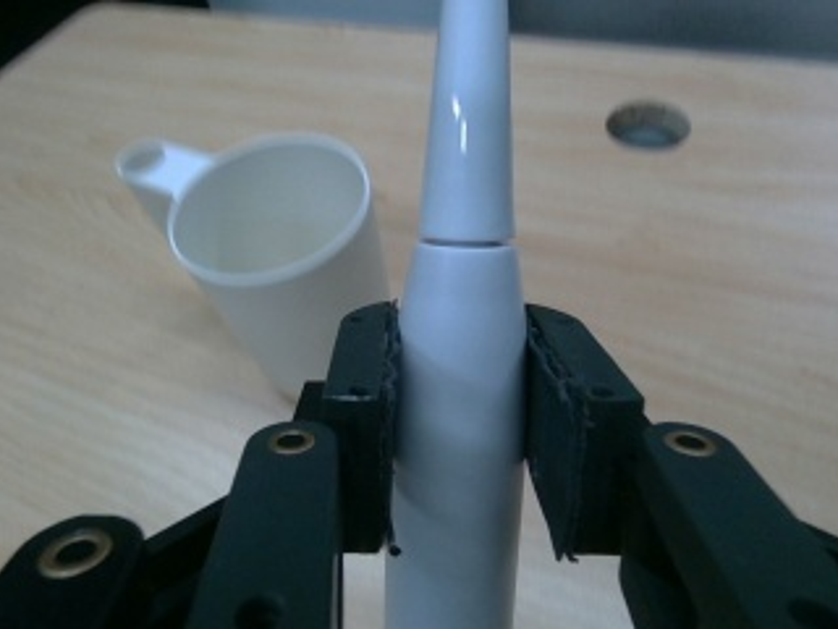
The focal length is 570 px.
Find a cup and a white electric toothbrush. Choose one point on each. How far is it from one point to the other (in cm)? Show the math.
Cup: at (260, 208), depth ≈ 24.0 cm
White electric toothbrush: at (459, 423), depth ≈ 8.9 cm
Difference in the image plane ≈ 9.3 cm
Depth difference = 24.0 - 8.9 = 15.1 cm
Total distance = sqrt(difference in the image plane^2 + depth difference^2) = sqrt(9.3^2 + 15.1^2) = 17.7 cm
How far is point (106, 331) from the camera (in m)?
0.312
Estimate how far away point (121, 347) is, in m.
0.303
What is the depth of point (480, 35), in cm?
8.9
